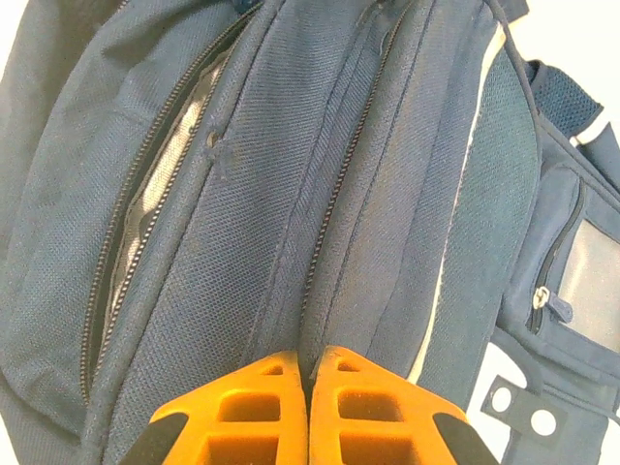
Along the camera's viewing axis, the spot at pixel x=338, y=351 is 89 mm out.
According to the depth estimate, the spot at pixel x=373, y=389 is 72 mm from the camera.
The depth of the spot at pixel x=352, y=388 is 72 mm.
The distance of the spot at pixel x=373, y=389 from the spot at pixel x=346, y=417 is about 8 mm.
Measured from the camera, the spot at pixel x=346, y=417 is 73 mm away.
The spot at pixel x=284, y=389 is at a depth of 71 mm.
